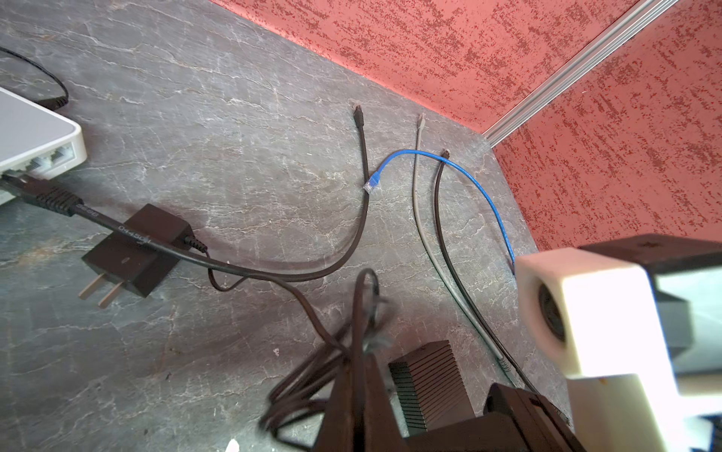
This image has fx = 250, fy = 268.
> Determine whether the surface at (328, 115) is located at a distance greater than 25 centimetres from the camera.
Yes.
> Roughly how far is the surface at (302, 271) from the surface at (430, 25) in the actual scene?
I'd say 45.9 centimetres.
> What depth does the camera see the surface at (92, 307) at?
16.3 centimetres.
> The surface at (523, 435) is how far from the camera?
The surface at (523, 435) sits about 10.4 centimetres away.
